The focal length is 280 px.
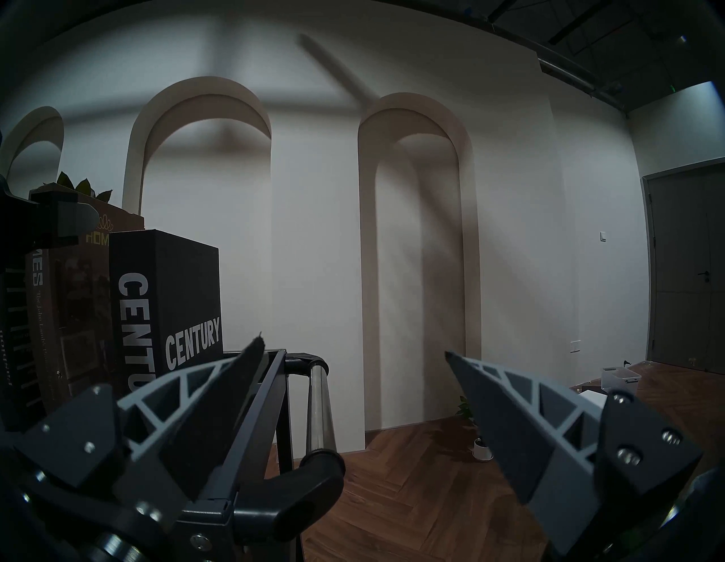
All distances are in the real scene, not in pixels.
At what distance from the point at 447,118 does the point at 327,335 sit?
1643 millimetres

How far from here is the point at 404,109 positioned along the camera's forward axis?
6.020ft

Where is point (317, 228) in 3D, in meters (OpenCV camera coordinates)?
(-0.228, -0.291, 1.509)

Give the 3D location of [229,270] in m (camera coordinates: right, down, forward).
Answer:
(-0.756, -0.061, 1.577)

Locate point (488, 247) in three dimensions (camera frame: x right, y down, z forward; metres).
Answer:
(0.842, -0.219, 1.752)

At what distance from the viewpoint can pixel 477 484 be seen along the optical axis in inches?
46.08

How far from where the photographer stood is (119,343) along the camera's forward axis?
0.206 m

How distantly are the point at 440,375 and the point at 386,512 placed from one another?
998 mm

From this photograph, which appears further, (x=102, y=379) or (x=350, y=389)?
(x=350, y=389)

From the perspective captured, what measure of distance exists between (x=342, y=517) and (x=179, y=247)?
1270 millimetres

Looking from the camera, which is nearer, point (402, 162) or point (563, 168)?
point (402, 162)

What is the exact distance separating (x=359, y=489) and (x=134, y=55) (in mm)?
2753

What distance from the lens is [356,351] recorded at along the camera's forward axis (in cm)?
154.6

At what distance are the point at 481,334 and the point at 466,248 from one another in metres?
0.587

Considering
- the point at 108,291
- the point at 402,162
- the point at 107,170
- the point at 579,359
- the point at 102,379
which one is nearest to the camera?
the point at 102,379

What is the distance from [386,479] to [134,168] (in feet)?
7.036

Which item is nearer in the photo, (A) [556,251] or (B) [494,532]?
(B) [494,532]

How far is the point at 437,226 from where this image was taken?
1.887 m

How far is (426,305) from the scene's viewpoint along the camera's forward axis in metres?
1.857

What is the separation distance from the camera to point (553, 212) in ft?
6.240

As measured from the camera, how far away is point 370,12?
1.607 metres

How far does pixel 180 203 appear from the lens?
1.515 m

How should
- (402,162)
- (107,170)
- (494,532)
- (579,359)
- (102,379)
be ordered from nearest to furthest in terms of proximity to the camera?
1. (102,379)
2. (494,532)
3. (107,170)
4. (402,162)
5. (579,359)
